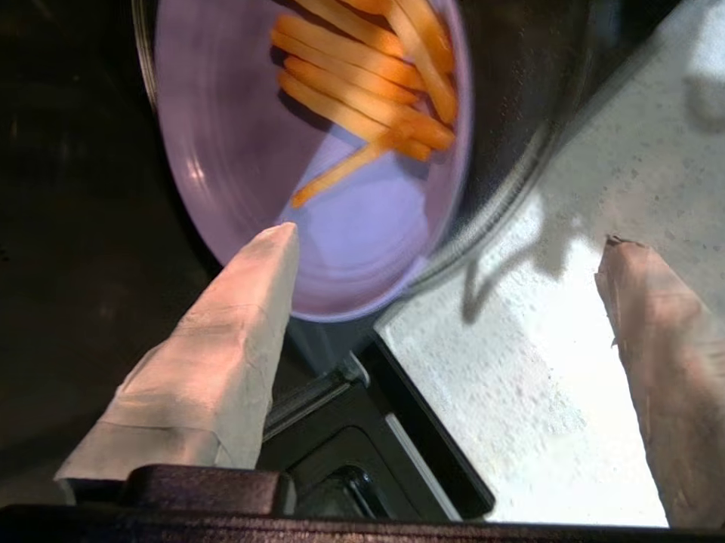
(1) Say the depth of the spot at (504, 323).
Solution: That's 27.6 centimetres.
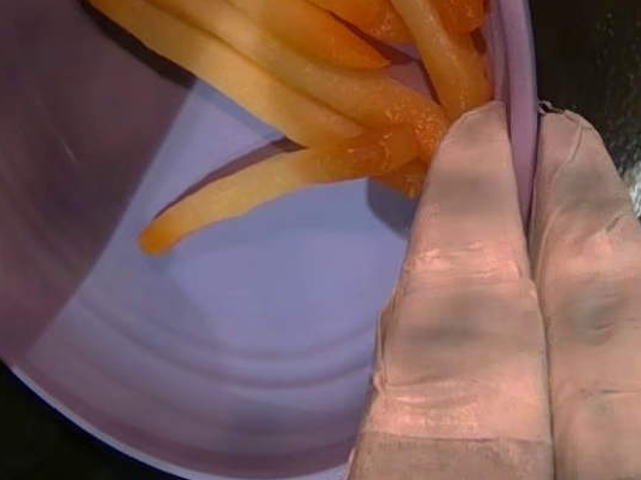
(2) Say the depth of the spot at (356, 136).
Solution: That's 15.4 centimetres.
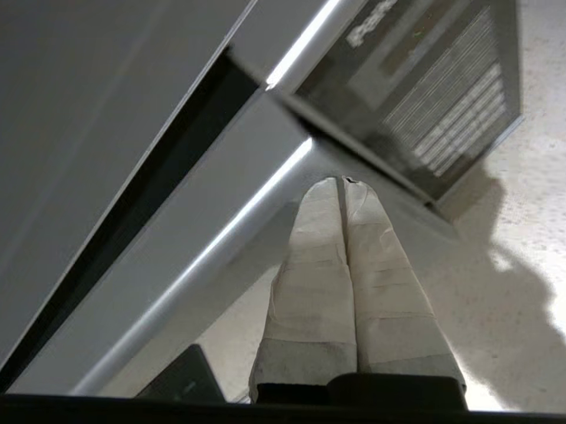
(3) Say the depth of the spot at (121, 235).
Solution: That's 15.2 centimetres.
